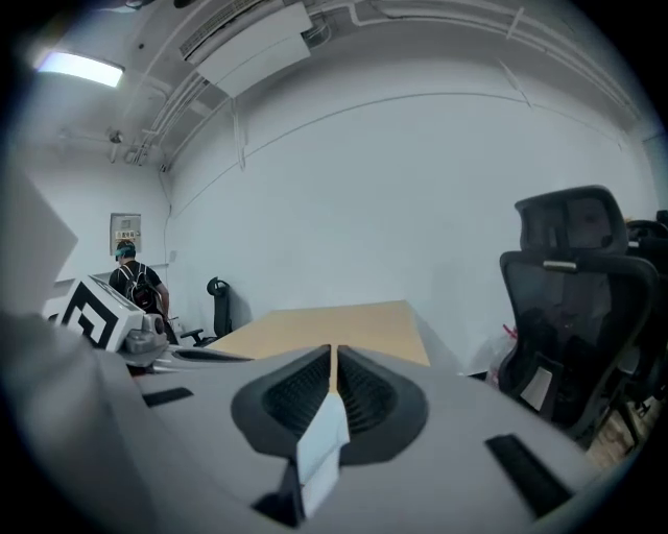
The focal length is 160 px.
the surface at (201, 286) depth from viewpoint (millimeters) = 1484
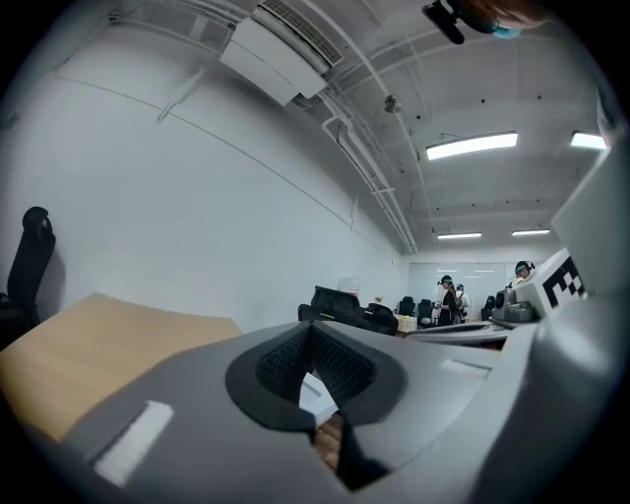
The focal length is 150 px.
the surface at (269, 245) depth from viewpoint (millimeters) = 1283
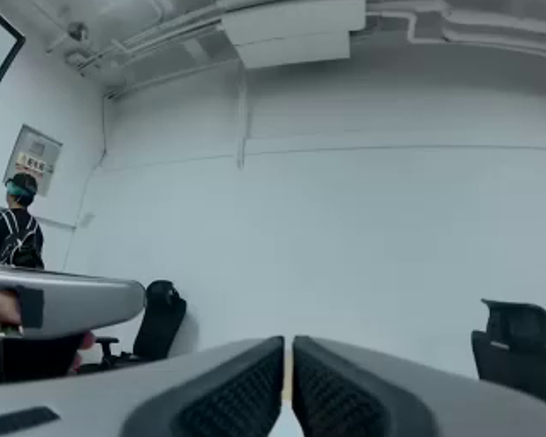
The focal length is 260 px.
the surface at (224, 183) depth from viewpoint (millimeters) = 1931
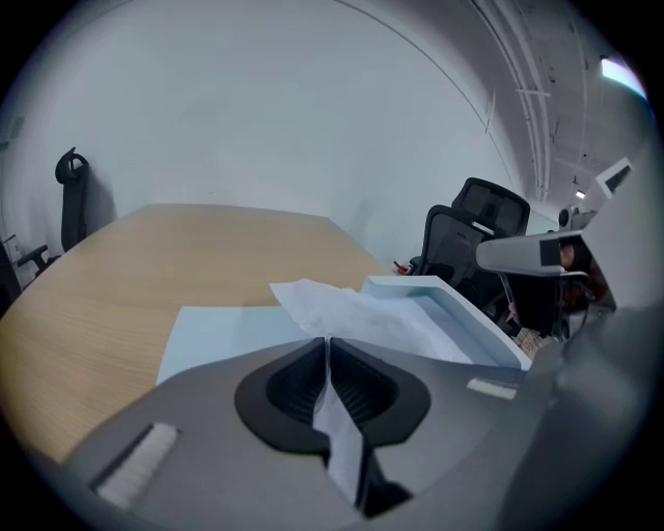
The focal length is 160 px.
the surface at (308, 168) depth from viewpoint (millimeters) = 720
